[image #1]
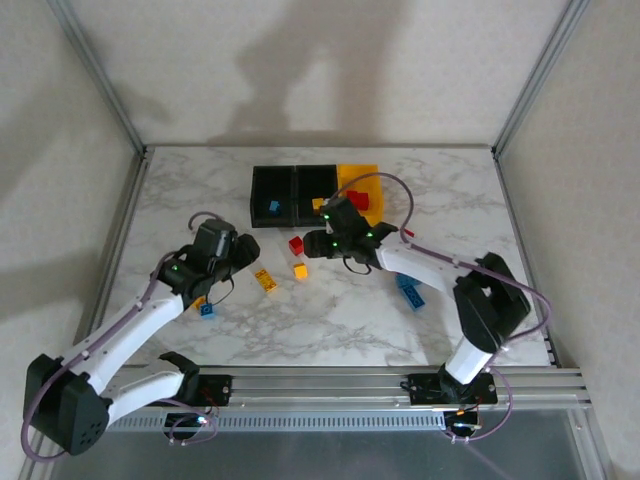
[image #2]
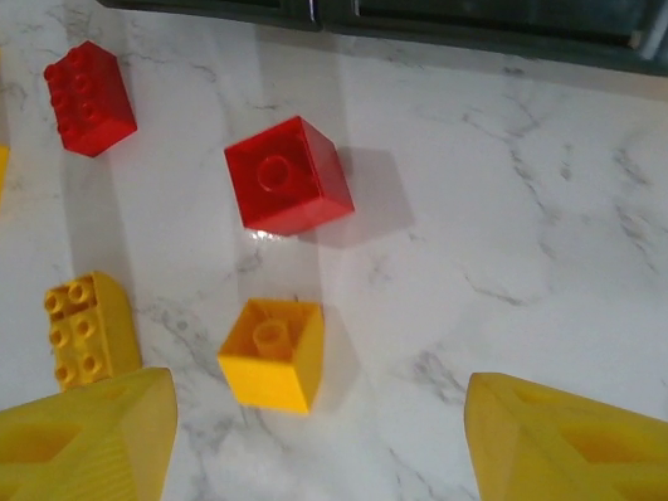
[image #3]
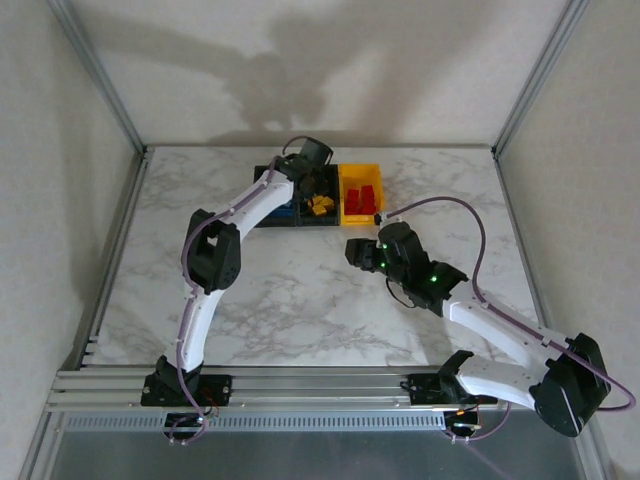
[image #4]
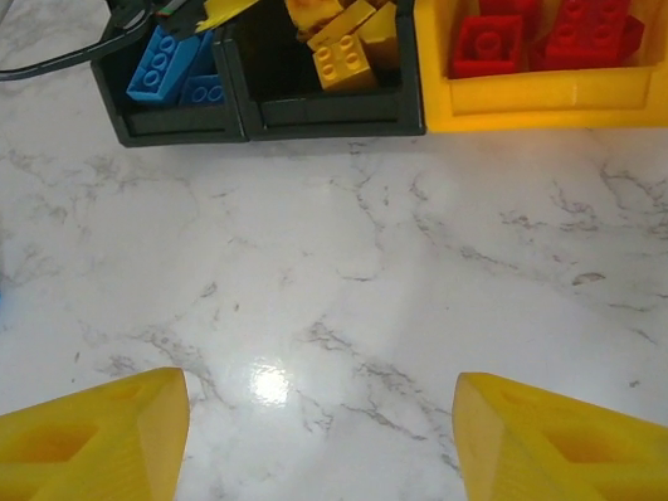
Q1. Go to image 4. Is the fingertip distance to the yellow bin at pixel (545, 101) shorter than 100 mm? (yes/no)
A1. no

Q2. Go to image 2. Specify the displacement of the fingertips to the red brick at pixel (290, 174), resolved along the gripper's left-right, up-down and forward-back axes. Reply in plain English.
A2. The displacement from the fingertips to the red brick at pixel (290, 174) in the end-effector frame is 11 mm left, 9 mm up and 92 mm forward.

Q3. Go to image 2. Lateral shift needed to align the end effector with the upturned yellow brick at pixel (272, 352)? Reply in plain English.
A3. To be in line with the upturned yellow brick at pixel (272, 352), the fingertips should slide 18 mm left.

